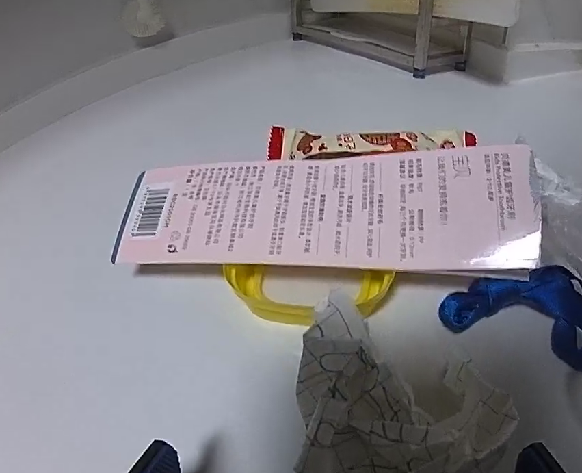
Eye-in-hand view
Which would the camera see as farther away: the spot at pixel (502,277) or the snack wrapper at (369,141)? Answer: The snack wrapper at (369,141)
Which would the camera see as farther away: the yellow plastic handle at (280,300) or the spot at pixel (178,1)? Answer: The spot at pixel (178,1)
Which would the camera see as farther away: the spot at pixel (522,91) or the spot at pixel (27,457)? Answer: The spot at pixel (522,91)
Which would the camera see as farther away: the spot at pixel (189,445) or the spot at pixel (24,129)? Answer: The spot at pixel (24,129)
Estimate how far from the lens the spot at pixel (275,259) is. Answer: 168 mm
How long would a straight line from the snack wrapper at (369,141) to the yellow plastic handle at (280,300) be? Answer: 97 mm
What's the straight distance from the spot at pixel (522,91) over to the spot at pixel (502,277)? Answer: 327 mm
